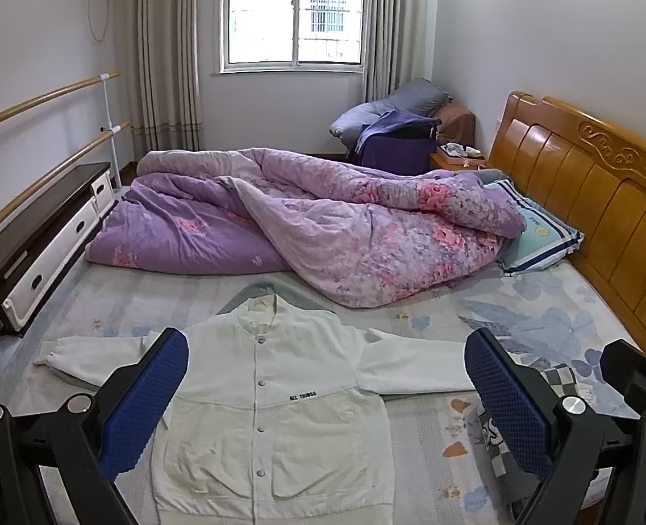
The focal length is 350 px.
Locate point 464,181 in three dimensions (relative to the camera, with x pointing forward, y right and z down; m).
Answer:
(1.177, 0.518, -0.289)

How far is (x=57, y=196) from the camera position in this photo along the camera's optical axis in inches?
72.81

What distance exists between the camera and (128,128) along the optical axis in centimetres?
301.3

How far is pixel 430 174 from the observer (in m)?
1.543

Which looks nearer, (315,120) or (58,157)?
(58,157)

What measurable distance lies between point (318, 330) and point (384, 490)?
1.586 ft

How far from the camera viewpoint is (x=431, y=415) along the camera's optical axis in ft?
2.522

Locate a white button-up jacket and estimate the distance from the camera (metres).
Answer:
(275, 413), 0.765 metres

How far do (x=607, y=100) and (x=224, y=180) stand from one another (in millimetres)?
1756

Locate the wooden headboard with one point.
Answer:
[639,220]

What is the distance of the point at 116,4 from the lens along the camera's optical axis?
2202 millimetres

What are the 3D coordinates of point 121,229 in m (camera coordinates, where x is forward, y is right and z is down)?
(1.164, -0.763, -0.110)

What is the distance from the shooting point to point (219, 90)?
303.4 centimetres

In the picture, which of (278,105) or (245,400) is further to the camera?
(278,105)

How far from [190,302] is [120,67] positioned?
3.016 metres

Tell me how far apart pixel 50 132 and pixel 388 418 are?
2.693 meters

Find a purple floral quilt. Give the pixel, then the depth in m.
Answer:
(326, 231), 1.144 m

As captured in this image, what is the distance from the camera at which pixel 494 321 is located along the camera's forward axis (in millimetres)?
1034

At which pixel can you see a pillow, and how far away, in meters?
[537, 237], 1.251 meters

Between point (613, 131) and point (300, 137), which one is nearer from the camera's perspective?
point (613, 131)

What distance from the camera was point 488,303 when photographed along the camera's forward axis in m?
1.100
